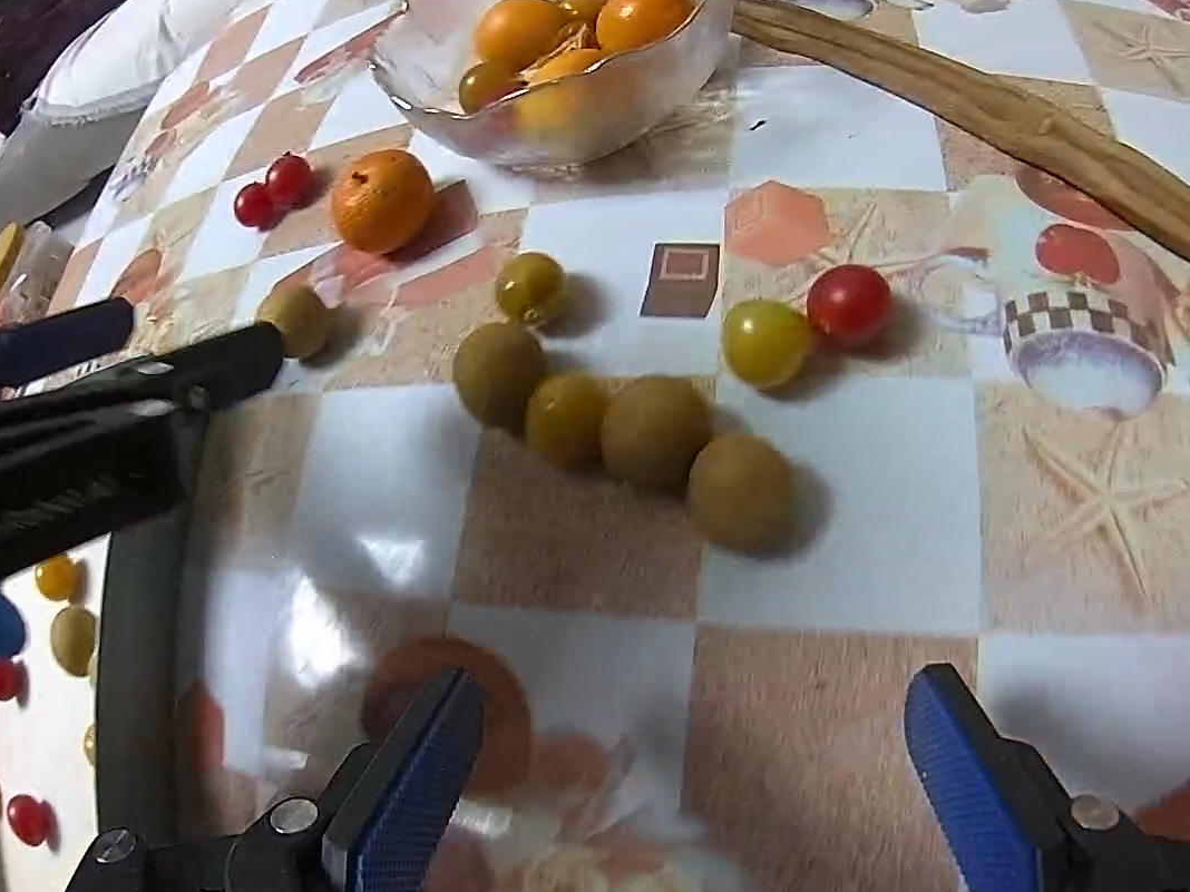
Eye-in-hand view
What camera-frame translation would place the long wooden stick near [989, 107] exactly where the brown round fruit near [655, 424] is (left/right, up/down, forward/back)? left 10.1 cm, down 10.6 cm and back 2.5 cm
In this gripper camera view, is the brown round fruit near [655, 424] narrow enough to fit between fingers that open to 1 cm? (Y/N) N
